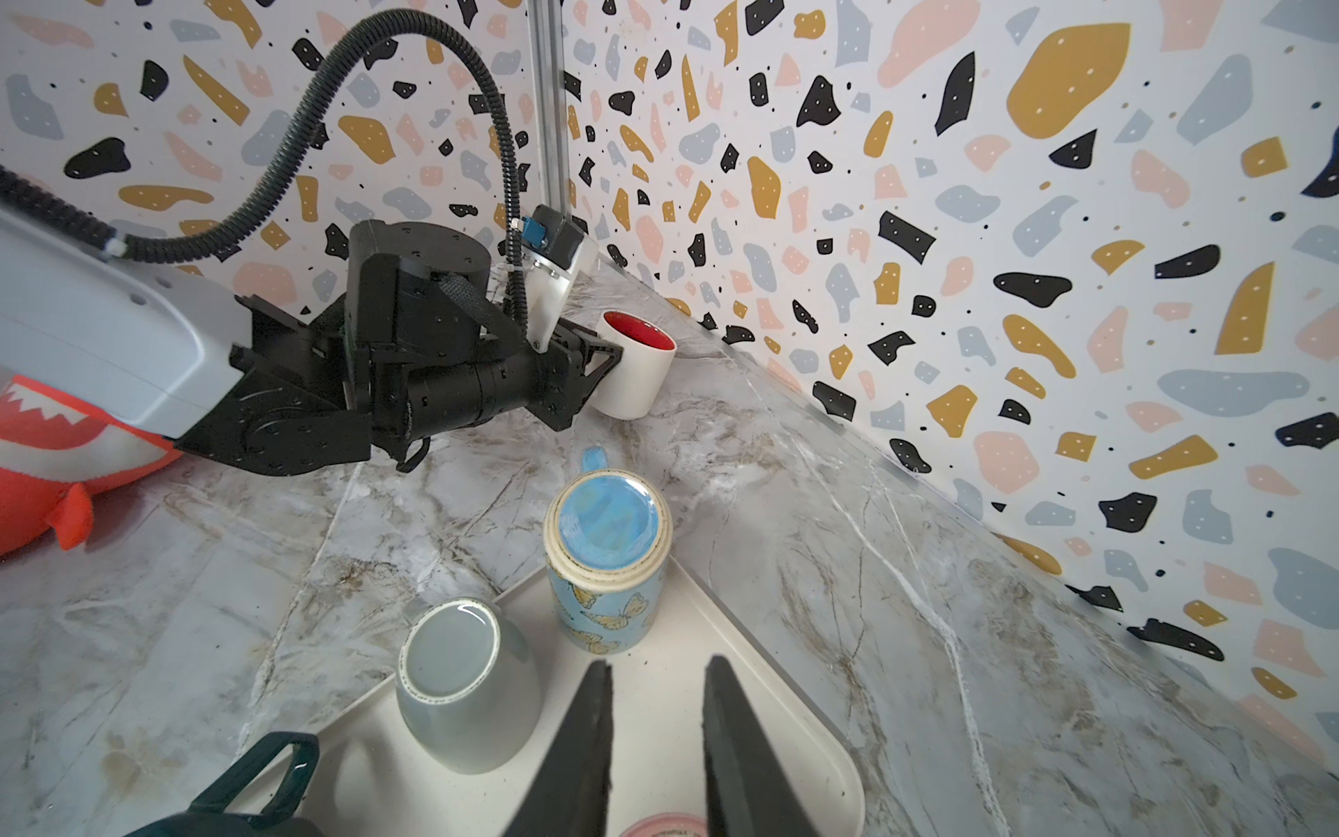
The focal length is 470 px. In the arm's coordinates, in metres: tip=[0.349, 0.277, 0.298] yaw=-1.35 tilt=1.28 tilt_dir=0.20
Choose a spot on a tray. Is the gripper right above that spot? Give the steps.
Tray: pixel (724, 631)
Where the gripper would land: below the image
Gap right in the image ≈ 0.074 m
Gap up in the image ≈ 0.129 m
Image right, in the arm's axes = (cos(yaw), sin(yaw)) = (cos(-1.35), sin(-1.35)) = (0.219, -0.976)
Image up, in the arm's axes = (-sin(yaw), cos(yaw)) = (0.976, 0.219)
Move = gap right * image right + gap up * image up = 0.074 * (0.219, -0.976) + 0.129 * (0.976, 0.219) = (0.142, -0.044) m
Goal = tip + move = (0.349, 0.277) + (0.142, -0.044) = (0.491, 0.233) m
Length of the move = sqrt(0.142^2 + (-0.044)^2) = 0.149 m
Lined up (within 0.02 m)? 0.149 >= 0.02, so no
